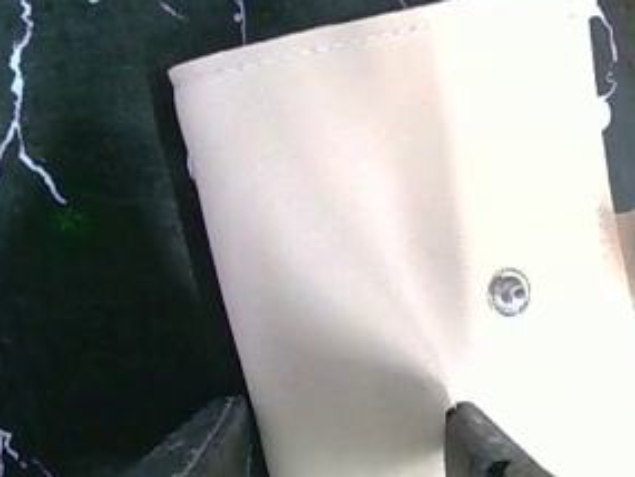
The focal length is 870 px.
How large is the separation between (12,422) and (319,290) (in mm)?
53

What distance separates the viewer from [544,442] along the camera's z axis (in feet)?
0.510

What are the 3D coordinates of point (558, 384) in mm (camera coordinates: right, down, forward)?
(44, 27, 155)

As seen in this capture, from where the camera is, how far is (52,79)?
0.138 m

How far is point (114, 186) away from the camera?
142mm

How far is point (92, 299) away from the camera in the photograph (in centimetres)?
14.1

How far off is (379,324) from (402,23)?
49 millimetres

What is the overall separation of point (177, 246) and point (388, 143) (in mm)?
39

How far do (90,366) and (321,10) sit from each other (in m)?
0.073

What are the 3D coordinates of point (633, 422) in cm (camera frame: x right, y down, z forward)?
(6.0, 3.5, 16.1)

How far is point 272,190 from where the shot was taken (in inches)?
5.40

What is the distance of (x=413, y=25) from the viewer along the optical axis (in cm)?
14.3

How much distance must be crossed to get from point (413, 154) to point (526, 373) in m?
0.045

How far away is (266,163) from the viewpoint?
0.449ft

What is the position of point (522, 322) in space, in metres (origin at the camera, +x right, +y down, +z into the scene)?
(0.037, 0.015, 0.153)

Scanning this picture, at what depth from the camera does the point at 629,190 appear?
0.187m

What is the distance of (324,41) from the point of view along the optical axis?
0.138 meters

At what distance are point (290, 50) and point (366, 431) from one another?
0.063 meters
